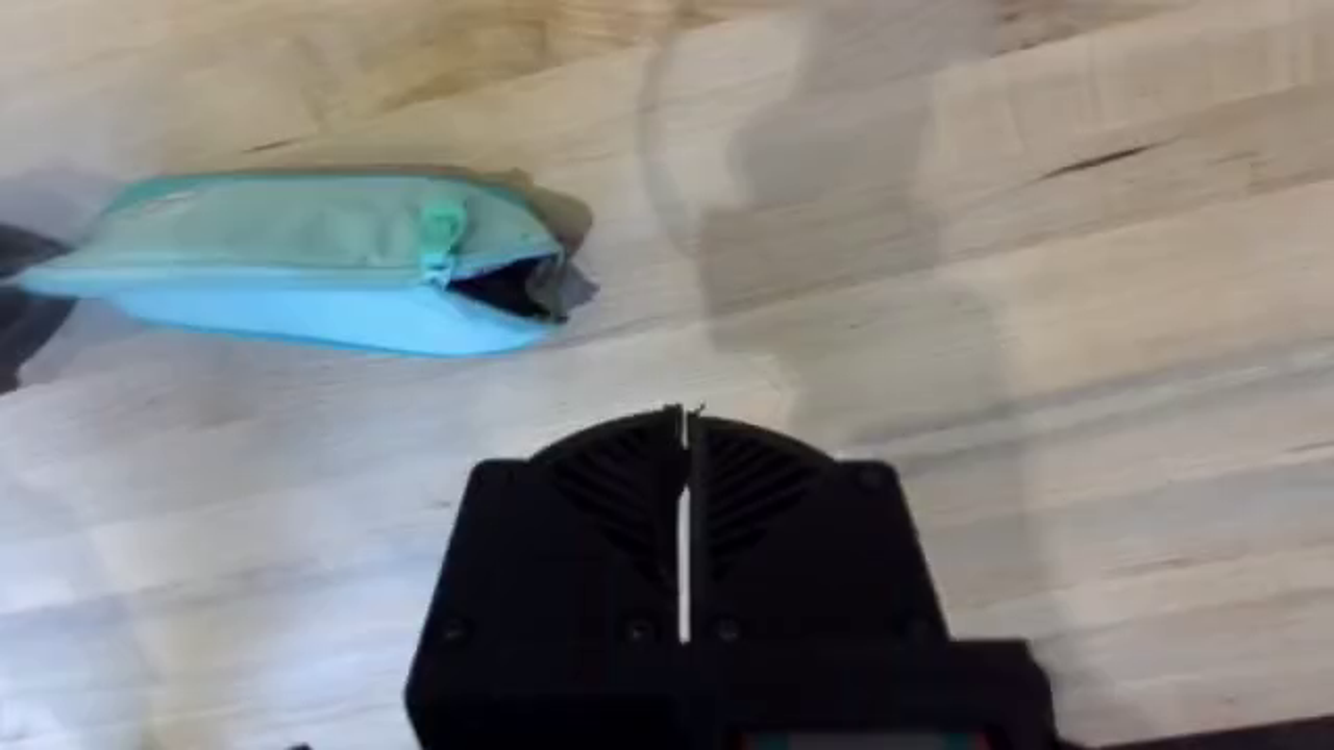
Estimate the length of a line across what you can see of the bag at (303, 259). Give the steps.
Real span ≈ 8.0 cm
Edges: (303, 171), (303, 342)
Span in the image = 342 − 171 = 171 px
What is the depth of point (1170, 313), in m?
0.387
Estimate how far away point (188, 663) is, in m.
0.482
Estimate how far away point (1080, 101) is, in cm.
35.9
